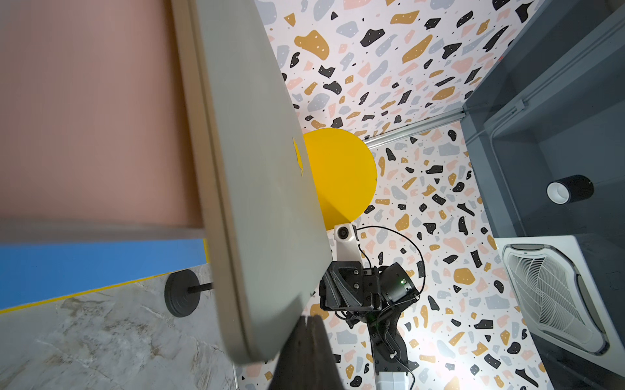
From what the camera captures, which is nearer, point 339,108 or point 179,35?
point 179,35

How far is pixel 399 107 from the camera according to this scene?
63.6 cm

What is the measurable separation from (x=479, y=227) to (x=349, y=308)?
2.013 feet

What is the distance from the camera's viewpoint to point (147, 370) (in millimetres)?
434

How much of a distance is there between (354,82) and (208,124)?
0.507 metres

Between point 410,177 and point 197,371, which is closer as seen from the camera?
point 197,371

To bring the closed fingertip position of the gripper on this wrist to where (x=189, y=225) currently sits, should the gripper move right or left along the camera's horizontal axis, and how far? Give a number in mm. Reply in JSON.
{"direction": "left", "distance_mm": 32}

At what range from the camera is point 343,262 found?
0.323m

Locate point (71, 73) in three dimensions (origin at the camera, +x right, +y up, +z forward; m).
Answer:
(-0.046, 0.024, 0.042)

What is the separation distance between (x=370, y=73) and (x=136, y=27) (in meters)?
0.508

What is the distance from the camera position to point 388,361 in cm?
38.0

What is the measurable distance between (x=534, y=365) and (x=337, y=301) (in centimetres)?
75.3

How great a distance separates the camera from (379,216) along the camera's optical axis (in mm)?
757

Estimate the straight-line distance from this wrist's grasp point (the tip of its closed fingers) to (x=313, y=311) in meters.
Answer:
0.730

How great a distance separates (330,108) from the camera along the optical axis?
1.827 ft

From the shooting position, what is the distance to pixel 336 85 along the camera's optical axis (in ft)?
1.591

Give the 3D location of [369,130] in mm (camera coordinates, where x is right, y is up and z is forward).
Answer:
(202, 225, 722)

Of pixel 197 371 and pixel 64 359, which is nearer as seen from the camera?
pixel 64 359

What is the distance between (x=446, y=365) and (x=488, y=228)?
41.6 cm

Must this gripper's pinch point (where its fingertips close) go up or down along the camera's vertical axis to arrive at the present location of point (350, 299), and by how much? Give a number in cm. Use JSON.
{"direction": "down", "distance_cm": 7.8}

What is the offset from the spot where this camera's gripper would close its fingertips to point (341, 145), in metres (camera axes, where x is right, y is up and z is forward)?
(0.065, 0.159, 0.342)

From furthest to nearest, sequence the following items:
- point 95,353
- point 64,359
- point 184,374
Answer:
point 184,374 → point 95,353 → point 64,359

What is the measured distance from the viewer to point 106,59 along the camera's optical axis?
4.8 centimetres

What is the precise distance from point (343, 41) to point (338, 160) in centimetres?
19.4

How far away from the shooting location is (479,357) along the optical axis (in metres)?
0.657

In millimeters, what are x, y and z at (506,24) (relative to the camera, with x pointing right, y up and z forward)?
(394, 335, 438)

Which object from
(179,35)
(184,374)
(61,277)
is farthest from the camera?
(184,374)
